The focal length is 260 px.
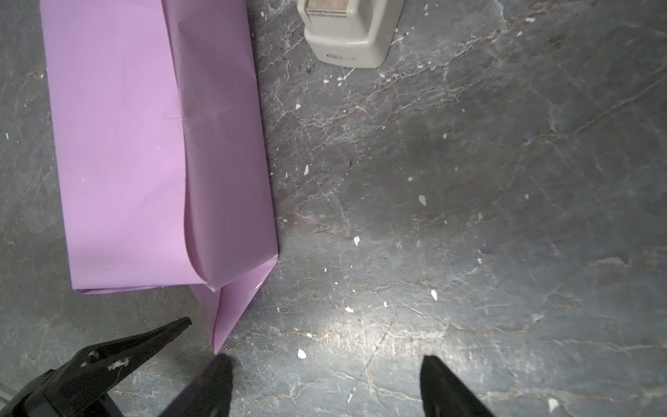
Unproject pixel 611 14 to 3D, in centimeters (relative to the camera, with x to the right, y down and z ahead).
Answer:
(13.5, -8.8, 13.4)

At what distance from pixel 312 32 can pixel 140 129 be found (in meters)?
0.116

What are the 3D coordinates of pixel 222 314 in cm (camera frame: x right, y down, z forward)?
(-10.0, 8.9, 23.0)

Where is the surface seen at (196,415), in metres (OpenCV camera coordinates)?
(-0.036, 0.051, 0.066)

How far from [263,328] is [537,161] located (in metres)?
0.218

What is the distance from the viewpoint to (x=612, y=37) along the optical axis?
133 millimetres

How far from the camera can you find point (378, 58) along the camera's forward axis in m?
0.167

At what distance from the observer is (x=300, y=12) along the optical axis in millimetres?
148

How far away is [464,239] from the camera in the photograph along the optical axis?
158 millimetres

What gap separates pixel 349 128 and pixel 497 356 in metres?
0.162

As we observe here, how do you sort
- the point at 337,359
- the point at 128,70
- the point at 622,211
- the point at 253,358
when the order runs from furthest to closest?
the point at 253,358
the point at 337,359
the point at 128,70
the point at 622,211

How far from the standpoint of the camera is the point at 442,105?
0.530 ft

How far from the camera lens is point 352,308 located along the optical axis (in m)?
0.186

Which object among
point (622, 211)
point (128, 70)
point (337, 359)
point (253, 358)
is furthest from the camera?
point (253, 358)

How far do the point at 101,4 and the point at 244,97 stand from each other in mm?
90

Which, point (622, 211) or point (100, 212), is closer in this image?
point (622, 211)

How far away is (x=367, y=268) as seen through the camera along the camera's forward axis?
18.1 cm

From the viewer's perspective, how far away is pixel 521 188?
14.7 cm

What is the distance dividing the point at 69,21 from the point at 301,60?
0.484ft

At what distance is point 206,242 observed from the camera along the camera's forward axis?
150 mm

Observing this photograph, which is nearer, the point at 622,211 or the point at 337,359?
the point at 622,211

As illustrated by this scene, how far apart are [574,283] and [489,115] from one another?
0.096m

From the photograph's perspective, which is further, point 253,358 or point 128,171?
point 253,358
